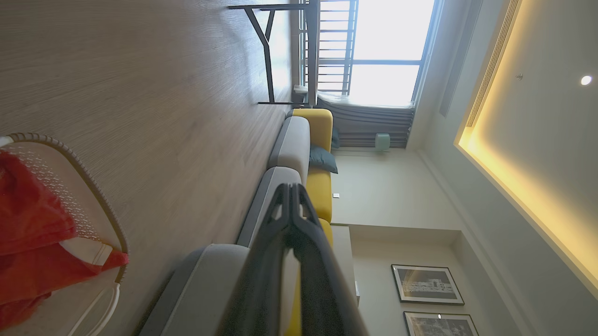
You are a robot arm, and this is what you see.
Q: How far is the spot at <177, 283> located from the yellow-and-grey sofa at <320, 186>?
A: 2.01m
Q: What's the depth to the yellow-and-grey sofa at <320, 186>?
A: 2.59m
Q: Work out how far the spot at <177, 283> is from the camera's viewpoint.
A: 0.68m
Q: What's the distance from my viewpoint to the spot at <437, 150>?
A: 3.51m
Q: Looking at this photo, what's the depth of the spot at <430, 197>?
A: 3.07m
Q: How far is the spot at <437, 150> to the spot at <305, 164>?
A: 2.41m
